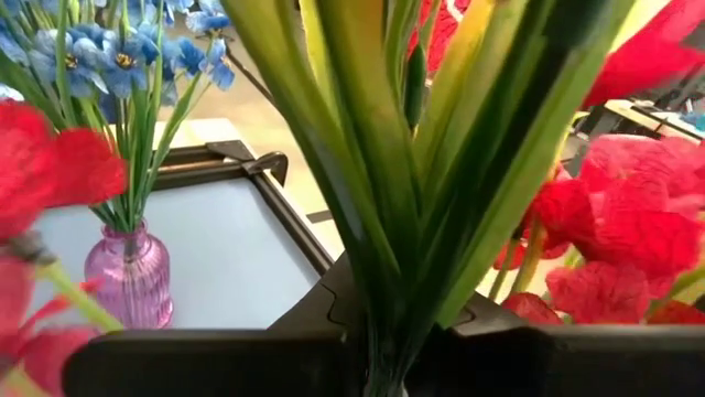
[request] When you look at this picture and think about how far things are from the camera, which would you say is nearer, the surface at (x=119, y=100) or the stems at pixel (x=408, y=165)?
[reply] stems at pixel (x=408, y=165)
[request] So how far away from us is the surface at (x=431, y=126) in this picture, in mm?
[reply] 65
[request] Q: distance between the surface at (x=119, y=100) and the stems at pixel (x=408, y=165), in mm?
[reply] 218
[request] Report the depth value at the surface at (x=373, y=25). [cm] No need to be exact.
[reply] 6
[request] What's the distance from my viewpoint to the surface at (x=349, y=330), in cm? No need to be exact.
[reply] 6
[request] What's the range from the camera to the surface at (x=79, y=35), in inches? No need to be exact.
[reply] 7
